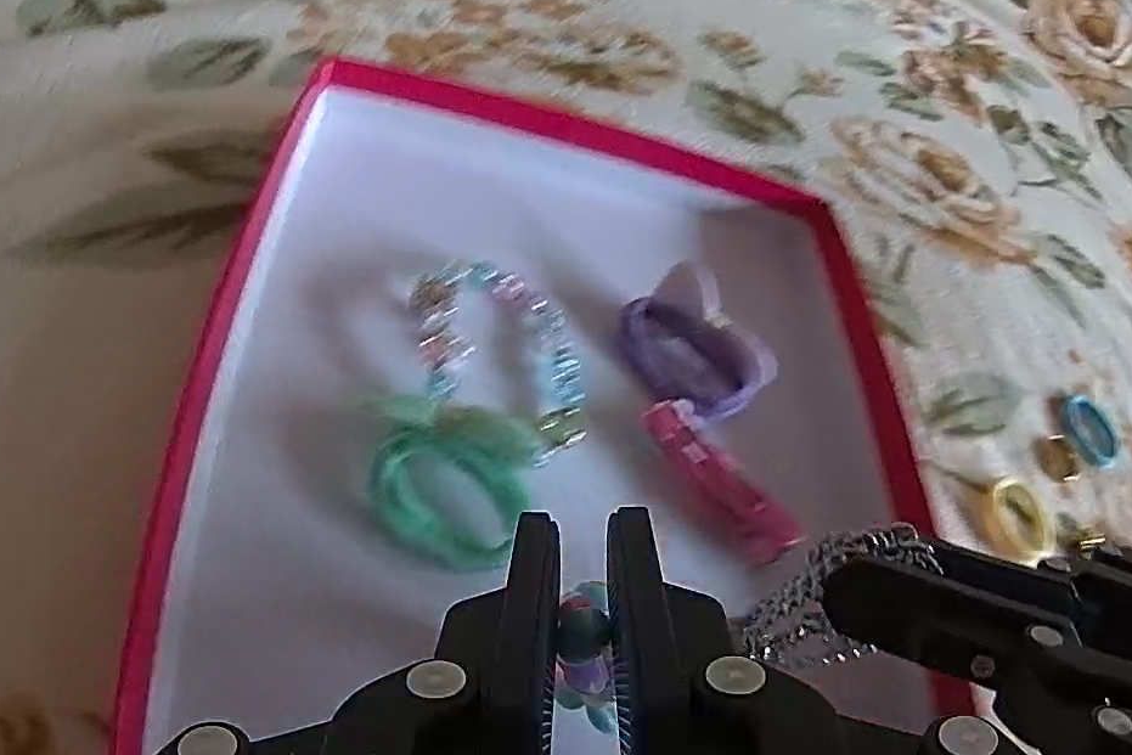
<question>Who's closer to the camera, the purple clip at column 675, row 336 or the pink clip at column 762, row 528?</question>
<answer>The pink clip.</answer>
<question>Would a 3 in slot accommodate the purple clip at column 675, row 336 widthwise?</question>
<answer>yes</answer>
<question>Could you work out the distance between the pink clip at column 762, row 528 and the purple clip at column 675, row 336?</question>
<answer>Estimated: 70 mm.</answer>
